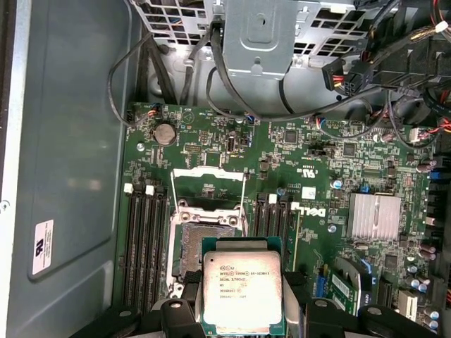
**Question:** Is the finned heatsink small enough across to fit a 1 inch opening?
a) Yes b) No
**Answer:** b) No

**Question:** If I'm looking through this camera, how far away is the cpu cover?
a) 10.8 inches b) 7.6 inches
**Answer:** a) 10.8 inches

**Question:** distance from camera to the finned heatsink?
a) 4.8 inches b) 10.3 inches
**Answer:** b) 10.3 inches

